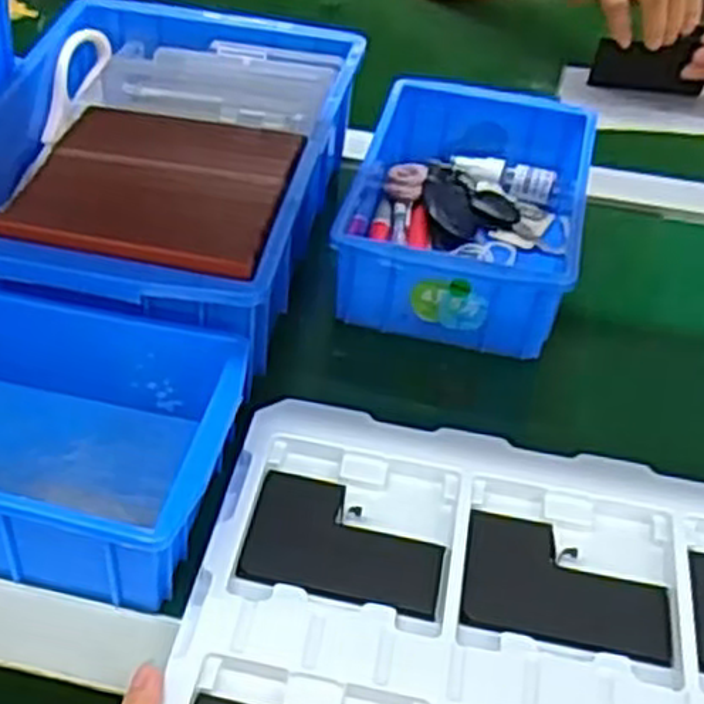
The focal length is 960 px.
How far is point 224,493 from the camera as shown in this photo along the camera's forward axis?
0.470 m

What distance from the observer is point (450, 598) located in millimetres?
423

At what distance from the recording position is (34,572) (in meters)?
0.423

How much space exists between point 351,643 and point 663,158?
21.43 inches

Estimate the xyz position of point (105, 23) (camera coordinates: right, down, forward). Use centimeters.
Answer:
(-17.7, -23.2, 70.9)

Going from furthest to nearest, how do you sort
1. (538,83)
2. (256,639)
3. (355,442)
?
(538,83) > (355,442) > (256,639)

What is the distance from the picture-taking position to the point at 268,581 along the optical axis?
0.425 metres

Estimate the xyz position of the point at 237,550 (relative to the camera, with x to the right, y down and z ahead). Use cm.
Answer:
(-5.2, 9.0, 42.9)

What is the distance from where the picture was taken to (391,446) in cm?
49.2

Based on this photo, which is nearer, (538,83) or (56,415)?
(56,415)

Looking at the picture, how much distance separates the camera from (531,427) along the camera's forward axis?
0.544 meters

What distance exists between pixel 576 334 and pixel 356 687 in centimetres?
29.7

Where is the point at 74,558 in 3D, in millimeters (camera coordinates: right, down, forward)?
(-121, 90, 403)

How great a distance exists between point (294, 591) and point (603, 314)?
0.306 metres

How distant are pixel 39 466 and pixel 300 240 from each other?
23.0 centimetres

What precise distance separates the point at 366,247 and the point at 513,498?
167 mm

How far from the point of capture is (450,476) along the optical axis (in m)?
0.482

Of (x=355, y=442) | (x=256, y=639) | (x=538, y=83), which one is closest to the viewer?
(x=256, y=639)

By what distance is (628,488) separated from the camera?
487 mm

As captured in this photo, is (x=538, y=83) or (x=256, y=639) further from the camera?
(x=538, y=83)

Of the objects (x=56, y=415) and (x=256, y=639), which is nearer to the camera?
(x=256, y=639)

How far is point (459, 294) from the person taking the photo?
560mm

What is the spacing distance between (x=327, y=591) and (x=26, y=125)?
390mm
